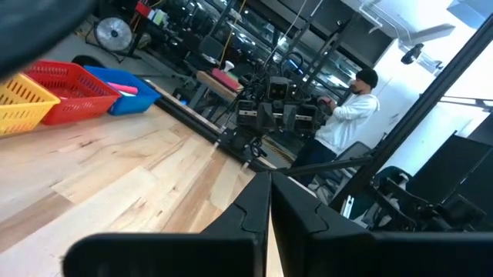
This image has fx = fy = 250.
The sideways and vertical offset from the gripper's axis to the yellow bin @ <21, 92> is 33 cm to the left and 0 cm up.
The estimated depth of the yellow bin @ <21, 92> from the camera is 34 cm.
